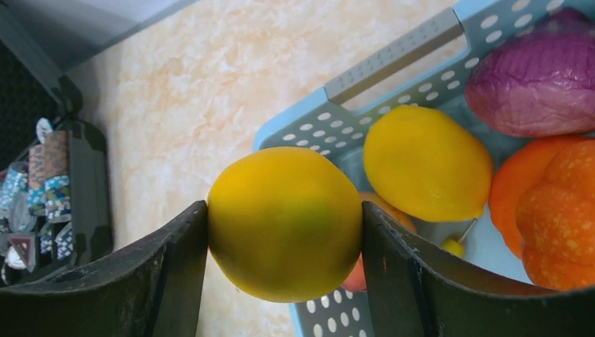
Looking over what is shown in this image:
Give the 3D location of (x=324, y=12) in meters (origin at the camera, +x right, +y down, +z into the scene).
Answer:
(0.025, -0.145, 0.323)

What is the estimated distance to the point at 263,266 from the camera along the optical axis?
0.397ft

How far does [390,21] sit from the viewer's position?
0.284 meters

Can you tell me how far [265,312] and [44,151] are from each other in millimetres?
392

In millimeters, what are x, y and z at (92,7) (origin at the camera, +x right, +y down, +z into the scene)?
(-305, -239, 512)

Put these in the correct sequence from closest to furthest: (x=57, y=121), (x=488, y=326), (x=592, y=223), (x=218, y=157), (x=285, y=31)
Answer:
(x=488, y=326), (x=592, y=223), (x=285, y=31), (x=218, y=157), (x=57, y=121)

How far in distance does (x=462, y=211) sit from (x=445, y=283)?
139mm

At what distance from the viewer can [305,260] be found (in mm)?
120

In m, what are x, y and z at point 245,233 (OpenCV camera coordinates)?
(-0.018, 0.022, 0.121)

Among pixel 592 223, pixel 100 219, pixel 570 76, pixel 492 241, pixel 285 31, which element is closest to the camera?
pixel 592 223

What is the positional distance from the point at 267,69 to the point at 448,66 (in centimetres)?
19.7

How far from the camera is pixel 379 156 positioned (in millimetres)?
215

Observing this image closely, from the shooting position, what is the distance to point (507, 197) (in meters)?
0.176

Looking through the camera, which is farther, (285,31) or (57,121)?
(57,121)

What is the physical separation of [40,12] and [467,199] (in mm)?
633

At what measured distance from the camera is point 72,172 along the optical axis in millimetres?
459

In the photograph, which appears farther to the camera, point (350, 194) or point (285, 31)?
point (285, 31)

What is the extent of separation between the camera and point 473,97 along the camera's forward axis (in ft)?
0.607

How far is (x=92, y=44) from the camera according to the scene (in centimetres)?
59.9

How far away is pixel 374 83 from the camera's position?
0.667ft

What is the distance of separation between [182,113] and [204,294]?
212mm

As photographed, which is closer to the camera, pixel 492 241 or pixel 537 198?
pixel 537 198

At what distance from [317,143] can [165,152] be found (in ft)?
0.822
